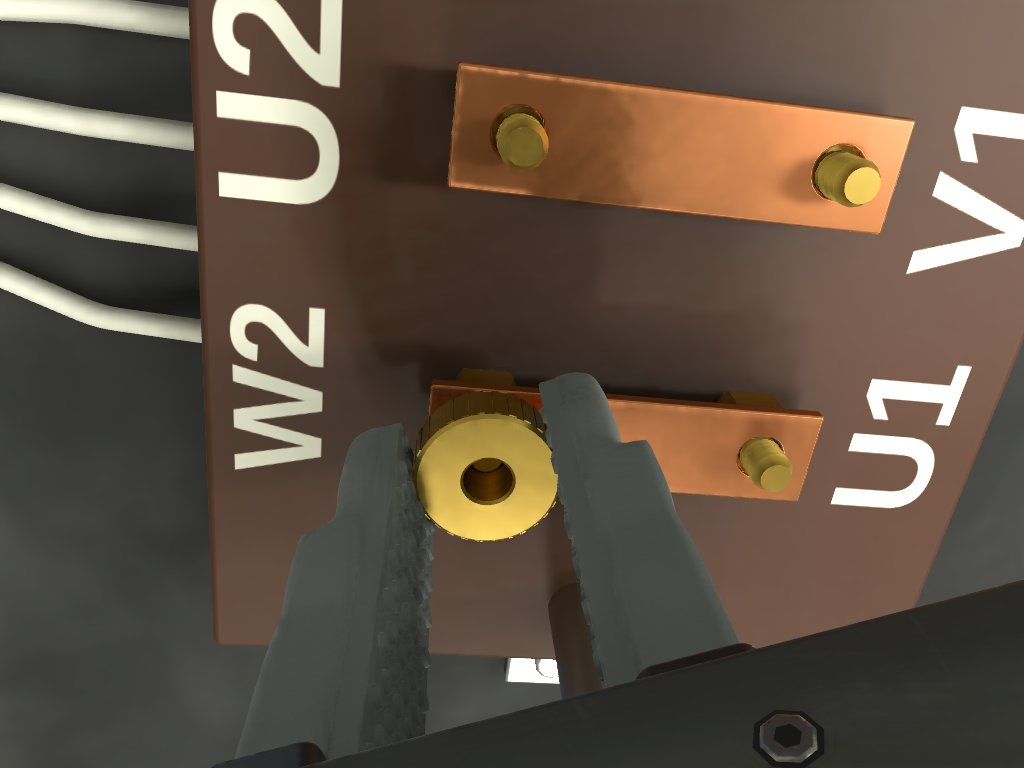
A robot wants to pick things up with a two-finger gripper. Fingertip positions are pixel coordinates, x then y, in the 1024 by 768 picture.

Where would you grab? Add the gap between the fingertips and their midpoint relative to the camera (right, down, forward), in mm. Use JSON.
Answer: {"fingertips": [[646, 262], [696, 12]], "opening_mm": 43, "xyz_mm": [28, -43, 145]}

